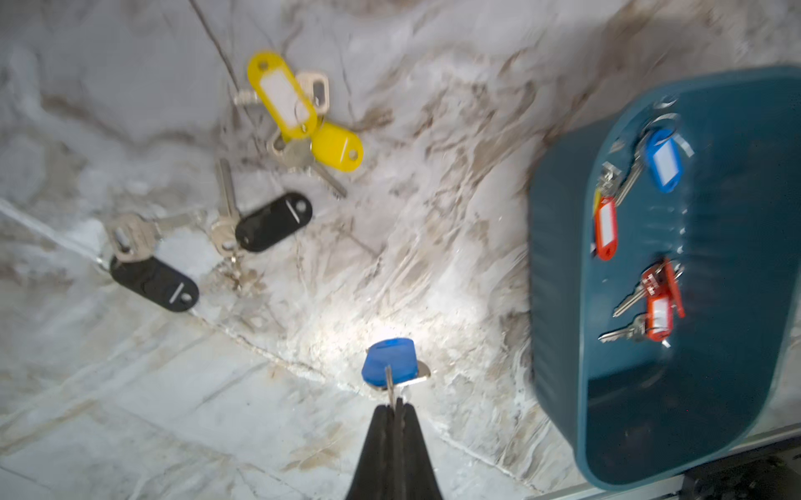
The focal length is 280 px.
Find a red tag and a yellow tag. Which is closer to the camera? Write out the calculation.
Red tag: pixel (607, 212), depth ≈ 21.0 cm
Yellow tag: pixel (273, 82), depth ≈ 15.3 cm
Depths: 15.3 < 21.0
Answer: yellow tag
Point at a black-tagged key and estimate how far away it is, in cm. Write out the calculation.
Pixel: (285, 216)
Edge pixels: (238, 242), (310, 202)
Size in pixels = √((310 − 238)² + (242 − 202)²) = 82 px
True size ≈ 4.9 cm
Distance = focal length × true size / size in pixels = 280 × 4.9 / 82 = 16.7 cm
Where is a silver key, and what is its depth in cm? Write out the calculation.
Pixel: (223, 228)
Edge pixels: (223, 255), (228, 163)
Size in pixels = √((228 − 223)² + (255 − 163)²) = 92 px
True size ≈ 5.3 cm
Distance = focal length × true size / size in pixels = 280 × 5.3 / 92 = 16.1 cm
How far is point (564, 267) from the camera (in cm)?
16.8
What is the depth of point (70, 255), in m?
0.16
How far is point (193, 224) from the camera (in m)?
0.17
